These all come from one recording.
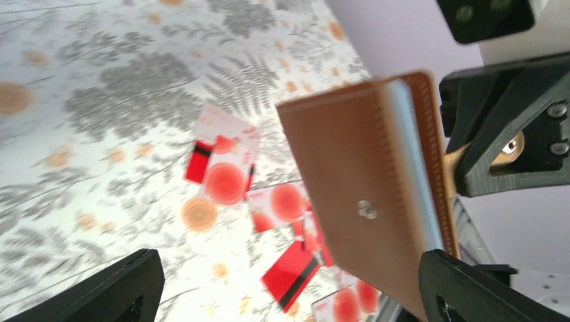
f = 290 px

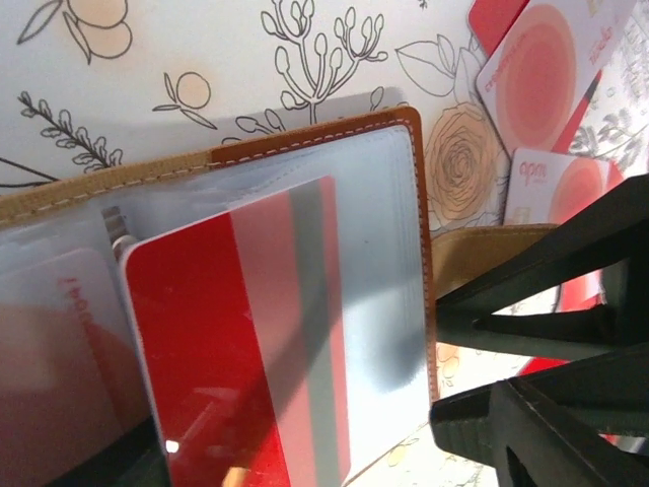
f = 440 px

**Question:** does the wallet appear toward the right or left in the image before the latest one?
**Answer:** right

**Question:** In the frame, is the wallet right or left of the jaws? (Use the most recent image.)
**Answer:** left

